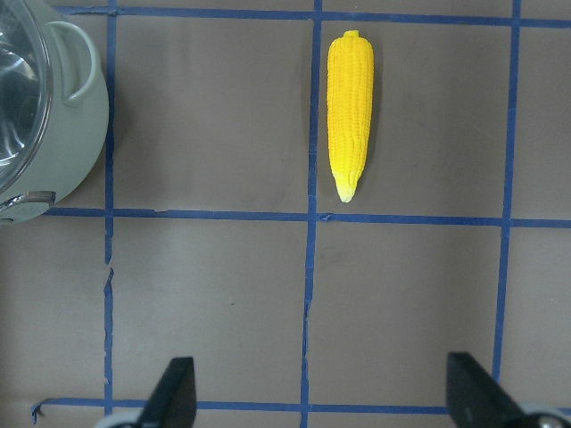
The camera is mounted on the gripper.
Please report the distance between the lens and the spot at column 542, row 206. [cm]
Around 50.1 cm
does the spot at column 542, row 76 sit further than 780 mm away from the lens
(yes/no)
No
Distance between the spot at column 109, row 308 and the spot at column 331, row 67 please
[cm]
Around 38.8 cm
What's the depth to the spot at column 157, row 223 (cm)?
Around 50.0 cm
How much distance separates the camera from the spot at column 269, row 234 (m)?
Around 0.502 m
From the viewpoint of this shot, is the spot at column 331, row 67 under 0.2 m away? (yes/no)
No
